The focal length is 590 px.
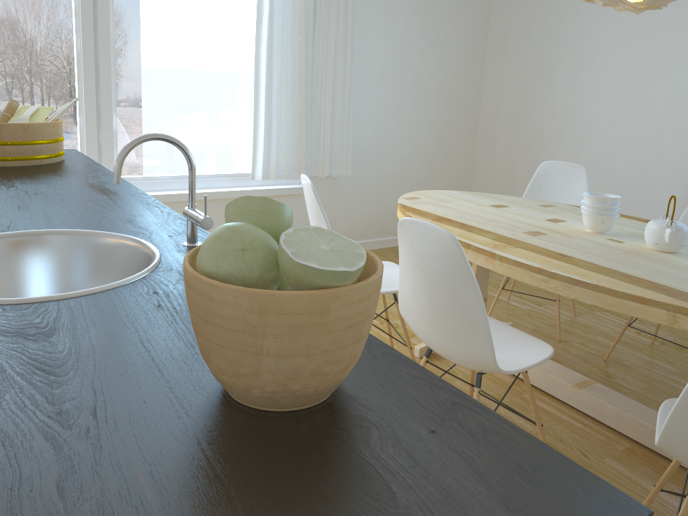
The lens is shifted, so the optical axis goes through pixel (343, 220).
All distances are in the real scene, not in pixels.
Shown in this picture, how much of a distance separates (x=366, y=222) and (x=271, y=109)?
122cm

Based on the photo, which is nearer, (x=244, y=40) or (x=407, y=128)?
(x=244, y=40)

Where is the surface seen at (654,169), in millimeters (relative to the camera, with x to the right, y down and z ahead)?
(2020, -330, 3866)

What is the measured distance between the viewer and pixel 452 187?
5.08m

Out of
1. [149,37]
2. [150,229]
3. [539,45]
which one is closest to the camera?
[150,229]

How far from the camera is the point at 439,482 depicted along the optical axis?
501 millimetres

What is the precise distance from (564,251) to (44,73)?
284 centimetres

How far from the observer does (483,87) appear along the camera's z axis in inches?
198

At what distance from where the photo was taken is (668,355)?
10.1 ft

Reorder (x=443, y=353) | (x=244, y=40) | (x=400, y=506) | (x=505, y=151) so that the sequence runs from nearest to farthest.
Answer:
(x=400, y=506) < (x=443, y=353) < (x=244, y=40) < (x=505, y=151)

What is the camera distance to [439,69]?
15.5 feet

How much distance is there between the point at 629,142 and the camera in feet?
13.1

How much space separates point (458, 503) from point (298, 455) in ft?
0.46

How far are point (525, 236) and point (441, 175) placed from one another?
8.81ft

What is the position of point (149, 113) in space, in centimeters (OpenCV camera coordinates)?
(-119, -65, 363)

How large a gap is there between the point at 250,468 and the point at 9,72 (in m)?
3.33

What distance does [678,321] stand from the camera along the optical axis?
1.66 meters

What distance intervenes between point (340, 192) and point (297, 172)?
511 millimetres

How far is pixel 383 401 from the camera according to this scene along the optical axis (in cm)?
62

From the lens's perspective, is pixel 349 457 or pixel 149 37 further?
pixel 149 37

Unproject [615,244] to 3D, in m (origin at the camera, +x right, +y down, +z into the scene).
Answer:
(1.05, 0.09, 2.31)

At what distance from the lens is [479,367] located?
5.72ft
